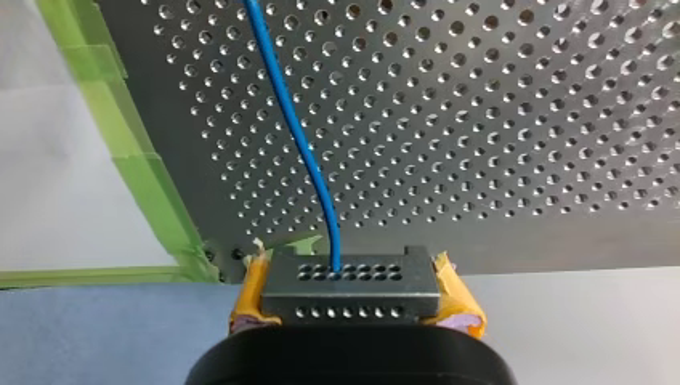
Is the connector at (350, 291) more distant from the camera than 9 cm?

yes

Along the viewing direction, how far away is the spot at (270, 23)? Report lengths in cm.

31.1 cm

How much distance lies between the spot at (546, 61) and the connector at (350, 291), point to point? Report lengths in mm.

256 mm

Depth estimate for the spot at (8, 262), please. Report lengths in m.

0.525 m

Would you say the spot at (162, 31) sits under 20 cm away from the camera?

no

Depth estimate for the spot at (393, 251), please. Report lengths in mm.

425 mm

